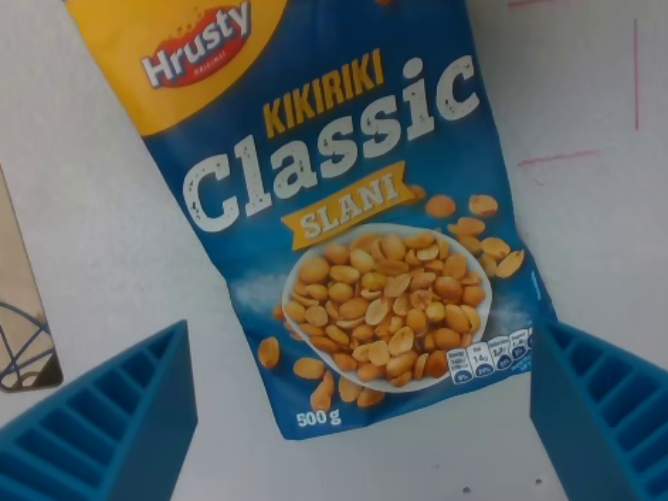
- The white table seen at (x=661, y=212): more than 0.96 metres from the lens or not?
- no
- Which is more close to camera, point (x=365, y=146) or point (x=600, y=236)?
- point (x=365, y=146)
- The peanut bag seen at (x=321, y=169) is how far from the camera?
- approx. 0.341 metres
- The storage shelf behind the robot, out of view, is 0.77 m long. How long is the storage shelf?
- The storage shelf is 0.77 m long.
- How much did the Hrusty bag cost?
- I can't tell the price from the photo.
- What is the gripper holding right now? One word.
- Nothing
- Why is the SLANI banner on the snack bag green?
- It isn't green, the SLANI banner is yellow-orange.
